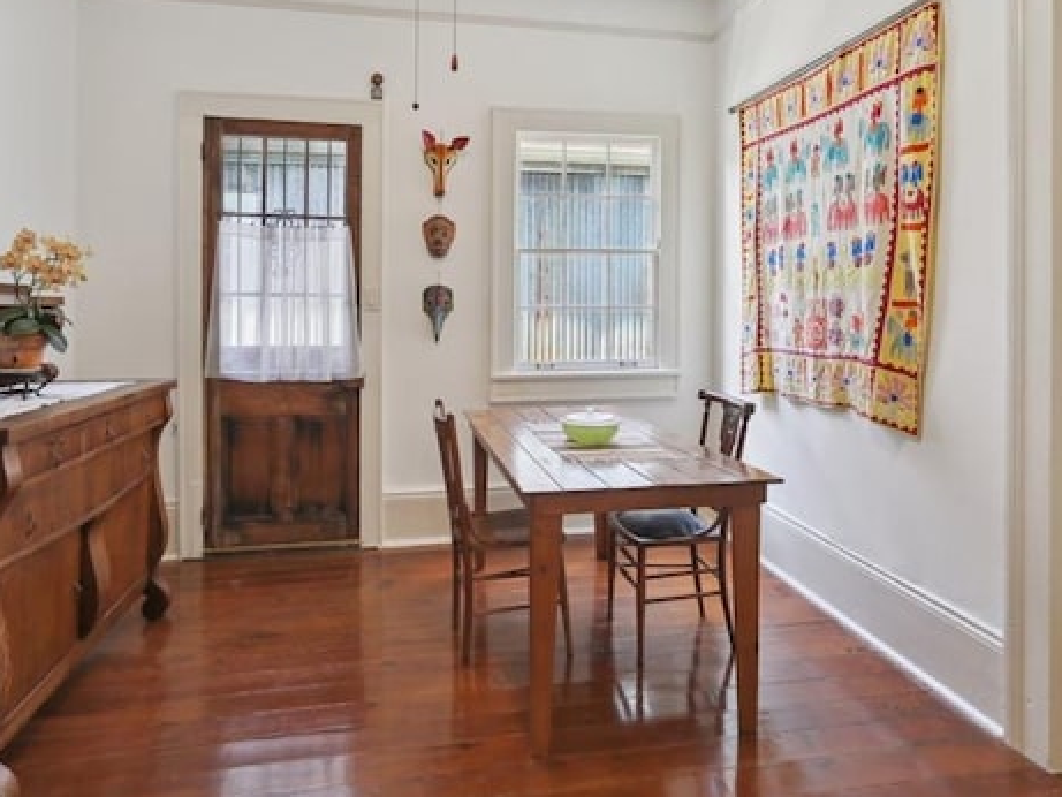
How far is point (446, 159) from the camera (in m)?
4.09
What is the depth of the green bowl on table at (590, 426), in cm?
281.6
